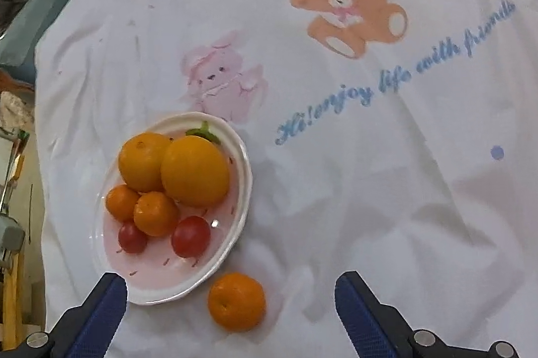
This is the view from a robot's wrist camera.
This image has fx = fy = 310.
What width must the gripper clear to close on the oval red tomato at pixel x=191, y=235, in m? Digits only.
0.034
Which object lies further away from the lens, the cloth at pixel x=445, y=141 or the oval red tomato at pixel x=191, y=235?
oval red tomato
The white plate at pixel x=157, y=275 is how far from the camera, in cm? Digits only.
28.2
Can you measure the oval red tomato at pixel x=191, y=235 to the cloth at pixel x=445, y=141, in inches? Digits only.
8.4
